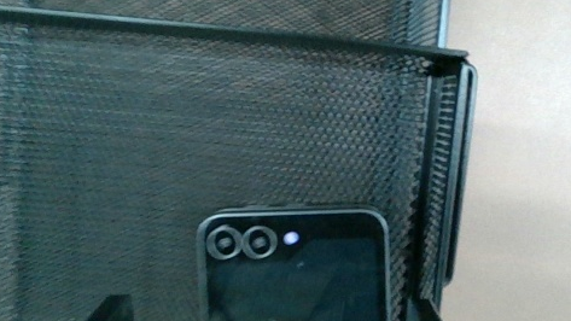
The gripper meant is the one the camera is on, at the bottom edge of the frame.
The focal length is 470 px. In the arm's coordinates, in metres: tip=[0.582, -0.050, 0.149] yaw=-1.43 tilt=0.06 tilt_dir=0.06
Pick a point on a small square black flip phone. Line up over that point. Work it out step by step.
Small square black flip phone: pixel (292, 319)
Going straight down, the gripper lands at: (277, 295)
Offset right in the image ≈ 0.006 m
Offset up in the image ≈ -0.009 m
Image right, in the arm's axes = (cos(yaw), sin(yaw)) = (cos(-1.43), sin(-1.43)) = (0.140, -0.990)
Image up, in the arm's axes = (-sin(yaw), cos(yaw)) = (0.990, 0.140)
Move = offset right × image right + offset up × image up = 0.006 × (0.140, -0.990) + (-0.009) × (0.990, 0.140) = (-0.008, -0.007) m
Goal = tip + move = (0.582, -0.050) + (-0.008, -0.007) = (0.574, -0.057) m
Length of the move = √((-0.008)² + (-0.007)²) = 0.011 m
Lined up before moving (within 0.02 m)? 0.011 < 0.02, so yes
